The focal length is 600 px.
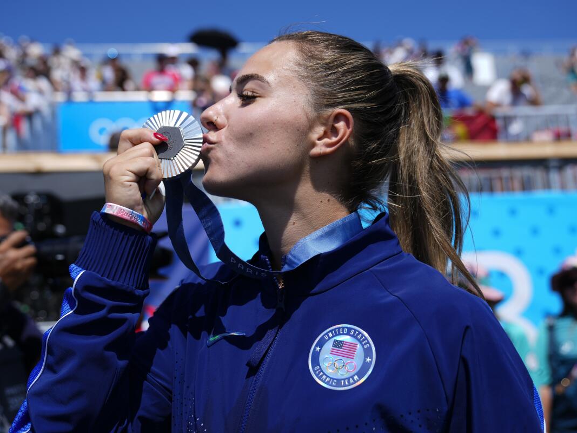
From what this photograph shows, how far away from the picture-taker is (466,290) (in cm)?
158

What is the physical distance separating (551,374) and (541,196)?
3005 millimetres

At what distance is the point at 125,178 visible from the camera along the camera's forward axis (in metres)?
1.44

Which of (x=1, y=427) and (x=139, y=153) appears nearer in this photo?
(x=139, y=153)

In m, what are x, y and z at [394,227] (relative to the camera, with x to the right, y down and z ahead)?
(0.30, 0.03, 1.72)

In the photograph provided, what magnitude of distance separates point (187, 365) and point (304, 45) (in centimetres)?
89

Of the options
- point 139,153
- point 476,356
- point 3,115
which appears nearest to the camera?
point 476,356

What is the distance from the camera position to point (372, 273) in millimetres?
1399

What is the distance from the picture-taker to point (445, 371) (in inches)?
47.8

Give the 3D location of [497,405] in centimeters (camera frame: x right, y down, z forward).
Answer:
(42, 38, 121)

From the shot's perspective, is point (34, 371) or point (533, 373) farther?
point (533, 373)

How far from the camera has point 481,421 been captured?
120 cm

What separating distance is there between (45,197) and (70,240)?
1578 mm

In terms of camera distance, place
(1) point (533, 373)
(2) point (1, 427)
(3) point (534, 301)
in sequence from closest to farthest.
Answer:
1. (2) point (1, 427)
2. (1) point (533, 373)
3. (3) point (534, 301)

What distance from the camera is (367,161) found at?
1667mm

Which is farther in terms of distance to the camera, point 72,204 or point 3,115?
point 3,115

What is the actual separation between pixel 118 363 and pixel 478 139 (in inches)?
333

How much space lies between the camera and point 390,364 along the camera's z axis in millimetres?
1231

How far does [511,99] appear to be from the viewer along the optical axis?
39.3 ft

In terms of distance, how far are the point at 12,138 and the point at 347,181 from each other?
7.68 meters

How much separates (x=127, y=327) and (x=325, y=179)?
0.63 metres

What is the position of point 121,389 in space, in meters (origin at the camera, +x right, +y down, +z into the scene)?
(-0.39, 0.40, 1.40)

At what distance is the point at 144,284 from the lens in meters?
1.43
